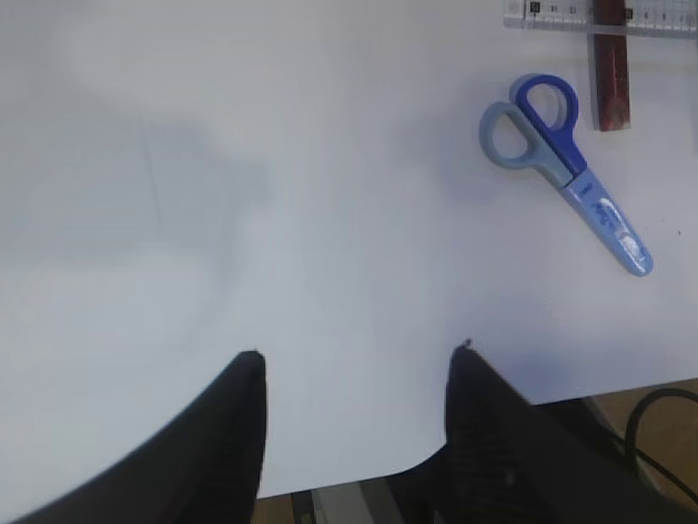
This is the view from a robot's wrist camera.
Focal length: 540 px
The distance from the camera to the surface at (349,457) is 29cm.
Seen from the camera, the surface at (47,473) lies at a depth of 27cm.
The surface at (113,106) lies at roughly 26cm from the camera.
